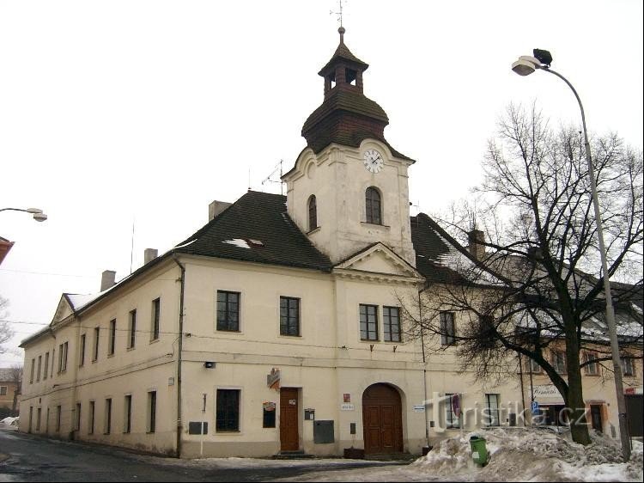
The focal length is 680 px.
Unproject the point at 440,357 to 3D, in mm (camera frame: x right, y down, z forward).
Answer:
(5150, 5075, 29766)

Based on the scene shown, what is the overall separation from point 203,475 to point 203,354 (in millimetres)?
7653

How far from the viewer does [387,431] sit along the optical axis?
1100 inches

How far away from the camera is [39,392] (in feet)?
149

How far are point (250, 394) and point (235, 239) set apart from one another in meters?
6.18

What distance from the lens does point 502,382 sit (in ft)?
103

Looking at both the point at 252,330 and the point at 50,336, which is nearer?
the point at 252,330

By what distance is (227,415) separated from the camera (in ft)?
79.9

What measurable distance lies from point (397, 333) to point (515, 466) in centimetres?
1351

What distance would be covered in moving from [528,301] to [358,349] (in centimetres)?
936

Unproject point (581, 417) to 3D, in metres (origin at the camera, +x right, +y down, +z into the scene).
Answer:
(7.18, 4.86, 18.88)

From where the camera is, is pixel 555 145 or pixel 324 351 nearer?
pixel 555 145

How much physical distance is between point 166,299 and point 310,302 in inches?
222

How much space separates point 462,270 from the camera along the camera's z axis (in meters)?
21.6

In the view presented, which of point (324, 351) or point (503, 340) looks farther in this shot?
point (324, 351)

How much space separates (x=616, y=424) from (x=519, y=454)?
23094 mm

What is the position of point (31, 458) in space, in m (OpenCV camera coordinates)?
(-9.49, 7.08, 22.28)

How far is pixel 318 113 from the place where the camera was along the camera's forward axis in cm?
3192

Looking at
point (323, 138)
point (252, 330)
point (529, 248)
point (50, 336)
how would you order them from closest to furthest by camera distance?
point (529, 248), point (252, 330), point (323, 138), point (50, 336)

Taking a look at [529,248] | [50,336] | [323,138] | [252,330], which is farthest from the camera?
[50,336]

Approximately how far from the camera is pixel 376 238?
2988cm

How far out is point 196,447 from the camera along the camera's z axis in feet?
76.2

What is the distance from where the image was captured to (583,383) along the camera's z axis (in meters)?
35.4
